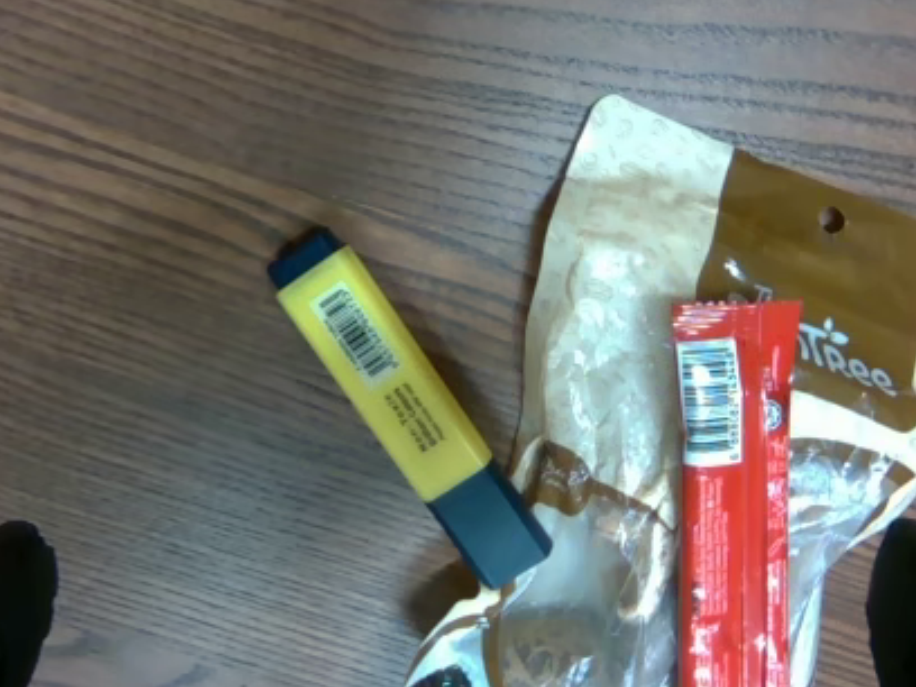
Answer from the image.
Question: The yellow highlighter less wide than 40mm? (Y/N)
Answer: Y.

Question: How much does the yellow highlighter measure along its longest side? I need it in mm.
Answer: 116mm.

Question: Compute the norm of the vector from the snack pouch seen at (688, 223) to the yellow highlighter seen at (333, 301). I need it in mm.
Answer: 101mm.

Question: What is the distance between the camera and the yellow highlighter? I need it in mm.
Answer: 204mm.

